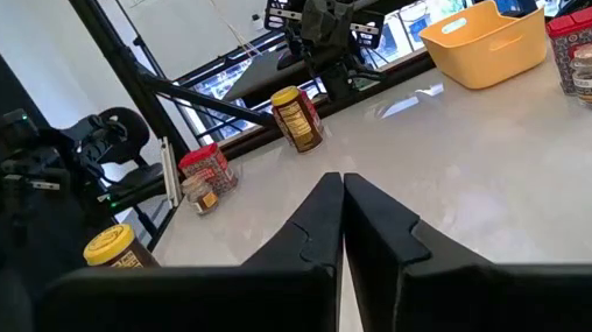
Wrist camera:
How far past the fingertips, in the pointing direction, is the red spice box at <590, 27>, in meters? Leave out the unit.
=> 0.307
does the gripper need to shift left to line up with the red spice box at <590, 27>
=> No
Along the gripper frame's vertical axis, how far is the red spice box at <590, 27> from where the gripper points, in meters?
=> up 0.012
